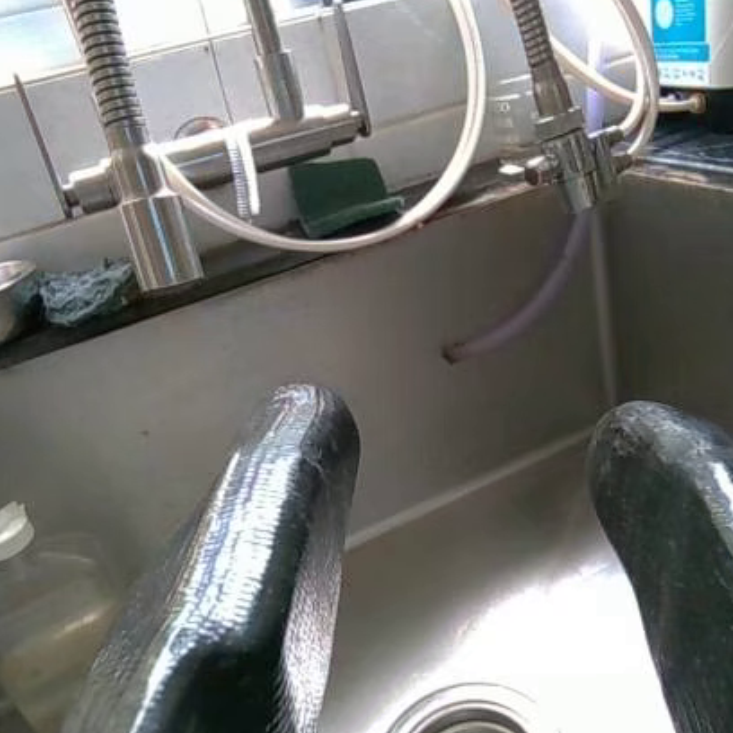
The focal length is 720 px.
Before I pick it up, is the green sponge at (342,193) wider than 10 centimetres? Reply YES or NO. NO
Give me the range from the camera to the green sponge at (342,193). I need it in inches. The green sponge at (342,193) sits about 19.4 inches away.
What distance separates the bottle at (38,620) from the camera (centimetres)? Its depth is about 39.2 centimetres.
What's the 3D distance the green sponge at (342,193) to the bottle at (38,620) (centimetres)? Approximately 31.8 centimetres.
